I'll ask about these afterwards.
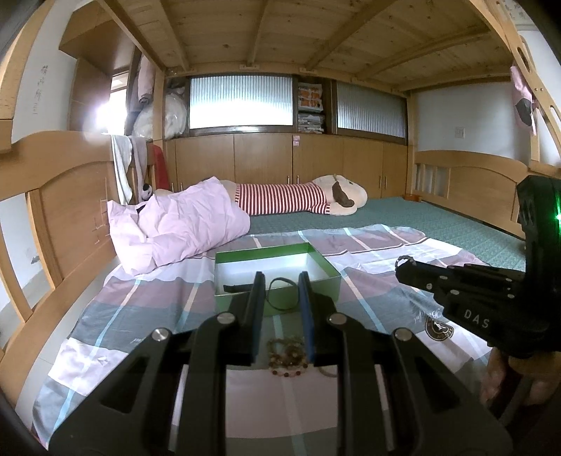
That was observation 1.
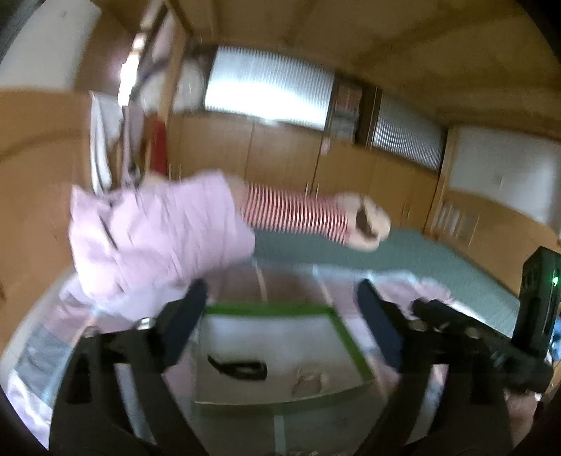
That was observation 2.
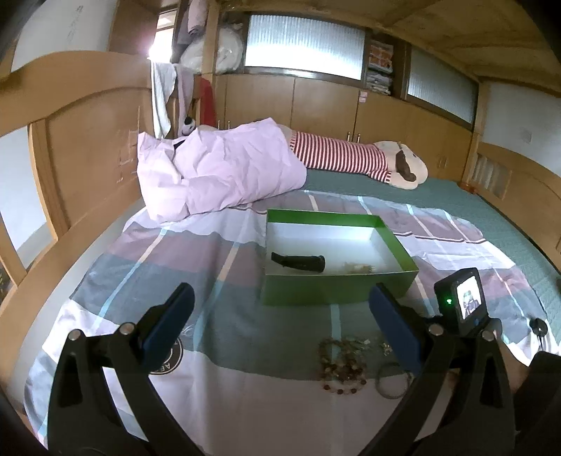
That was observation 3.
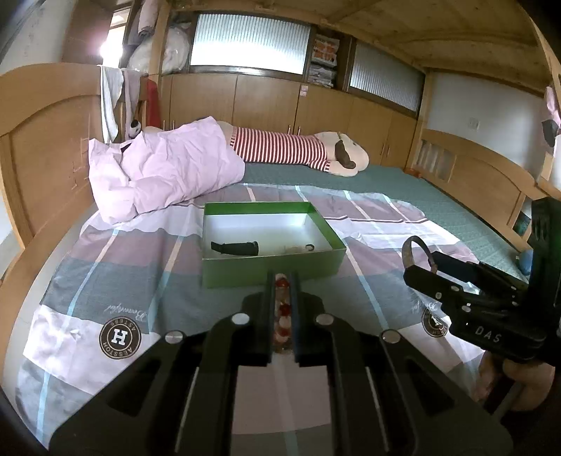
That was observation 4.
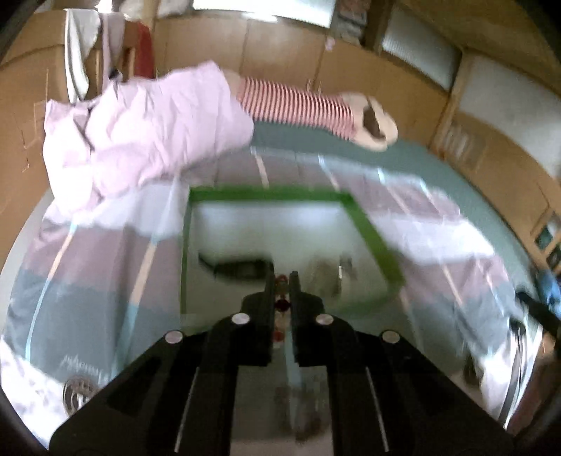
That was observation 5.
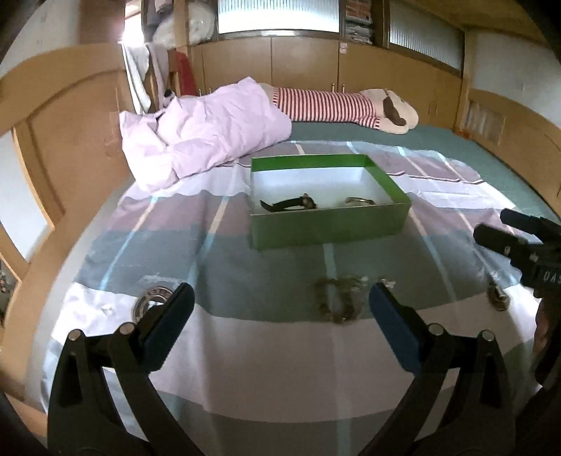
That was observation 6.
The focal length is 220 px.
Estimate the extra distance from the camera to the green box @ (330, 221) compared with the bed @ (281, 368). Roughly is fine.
About 5 inches
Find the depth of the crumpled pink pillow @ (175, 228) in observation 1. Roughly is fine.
About 26 inches
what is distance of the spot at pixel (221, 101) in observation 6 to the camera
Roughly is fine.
About 24 inches
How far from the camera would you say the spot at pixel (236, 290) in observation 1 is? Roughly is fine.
About 19 inches
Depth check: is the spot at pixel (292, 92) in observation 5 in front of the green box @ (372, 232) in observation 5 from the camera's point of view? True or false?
False
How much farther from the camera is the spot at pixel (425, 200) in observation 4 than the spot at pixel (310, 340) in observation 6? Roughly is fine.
30 inches
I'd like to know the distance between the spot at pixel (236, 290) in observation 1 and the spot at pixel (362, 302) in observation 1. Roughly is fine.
About 12 inches
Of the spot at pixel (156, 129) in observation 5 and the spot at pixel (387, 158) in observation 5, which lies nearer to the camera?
The spot at pixel (156, 129) in observation 5
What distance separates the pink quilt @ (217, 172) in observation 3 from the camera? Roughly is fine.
About 23 inches
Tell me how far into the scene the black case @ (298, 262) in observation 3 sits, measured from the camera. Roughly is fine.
About 16 inches
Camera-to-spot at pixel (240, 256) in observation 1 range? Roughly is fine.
About 23 inches
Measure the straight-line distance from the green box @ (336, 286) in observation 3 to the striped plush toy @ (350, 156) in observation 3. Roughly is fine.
About 33 inches
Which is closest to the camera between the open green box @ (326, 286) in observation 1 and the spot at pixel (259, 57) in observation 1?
The open green box @ (326, 286) in observation 1
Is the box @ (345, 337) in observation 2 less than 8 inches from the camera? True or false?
False
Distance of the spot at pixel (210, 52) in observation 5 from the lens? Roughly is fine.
About 29 inches
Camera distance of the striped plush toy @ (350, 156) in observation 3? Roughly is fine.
About 39 inches
